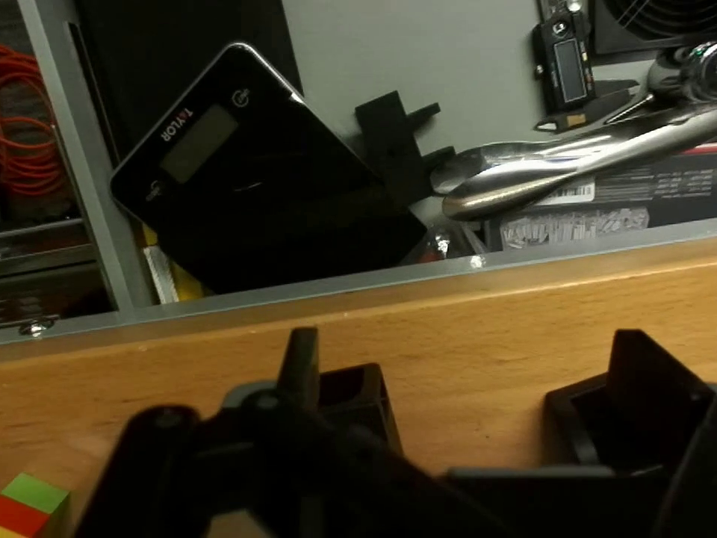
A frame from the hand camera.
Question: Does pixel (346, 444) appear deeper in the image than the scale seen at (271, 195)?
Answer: No.

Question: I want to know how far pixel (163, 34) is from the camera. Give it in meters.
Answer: About 0.370 m.

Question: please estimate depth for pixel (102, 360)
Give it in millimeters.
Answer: About 311 mm.

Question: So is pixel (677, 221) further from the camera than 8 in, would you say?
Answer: Yes.

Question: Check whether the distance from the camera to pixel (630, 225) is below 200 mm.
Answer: No.

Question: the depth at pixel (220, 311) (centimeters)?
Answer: About 34.2 cm.

